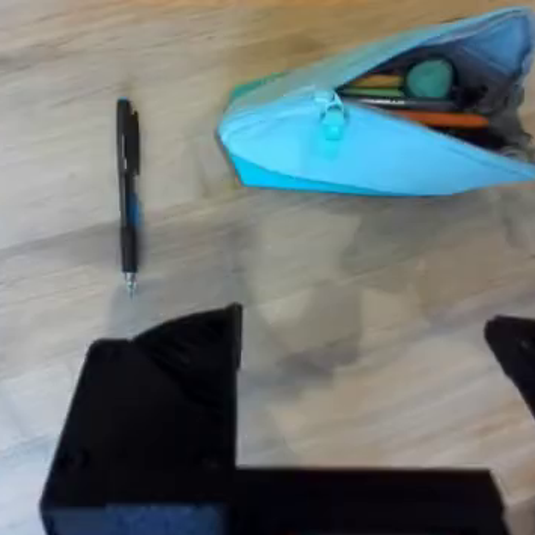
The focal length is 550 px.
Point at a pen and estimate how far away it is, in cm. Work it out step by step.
Pixel: (128, 119)
Endpoints: (128, 100), (128, 288)
Apparent size = 288 - 100 = 188 px
Real size: about 13.9 cm
Depth = focal length * real size / apparent size = 550 * 13.9 / 188 = 40.7 cm
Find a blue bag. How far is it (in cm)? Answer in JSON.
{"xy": [309, 140], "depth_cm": 37.1}
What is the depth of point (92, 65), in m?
0.407
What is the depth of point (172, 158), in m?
0.418
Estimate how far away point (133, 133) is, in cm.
40.7
